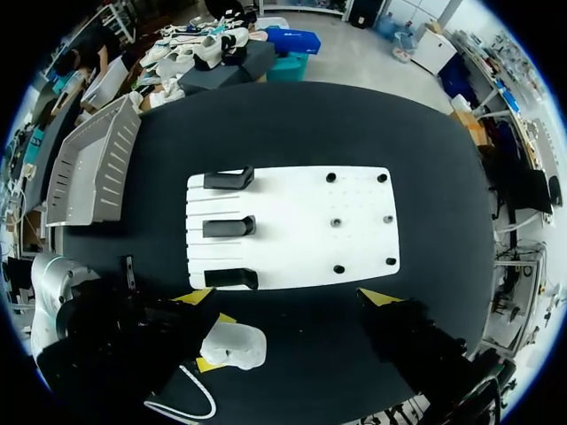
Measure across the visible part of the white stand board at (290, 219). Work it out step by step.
Actual size ≈ 15.7 cm
Endpoints: (287, 167), (296, 287)
Size in pixels = √((296 - 287)² + (287 - 167)²) = 120 px
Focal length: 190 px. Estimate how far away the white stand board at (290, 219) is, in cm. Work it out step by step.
Distance from the camera = focal length × actual size / size in pixels = 190 × 15.7 / 120 = 24.9 cm
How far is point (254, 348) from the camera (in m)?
0.102
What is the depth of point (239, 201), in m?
0.236
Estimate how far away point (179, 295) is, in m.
0.227
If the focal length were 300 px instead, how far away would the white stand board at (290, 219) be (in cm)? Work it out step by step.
Distance from the camera = focal length × actual size / size in pixels = 300 × 15.7 / 120 = 39.2 cm
